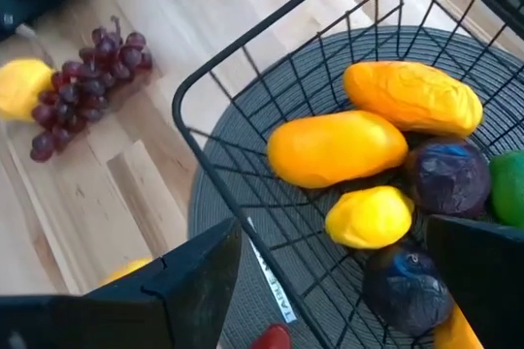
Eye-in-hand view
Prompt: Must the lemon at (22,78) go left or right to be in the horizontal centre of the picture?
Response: right

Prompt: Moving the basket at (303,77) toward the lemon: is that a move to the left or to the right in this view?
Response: left

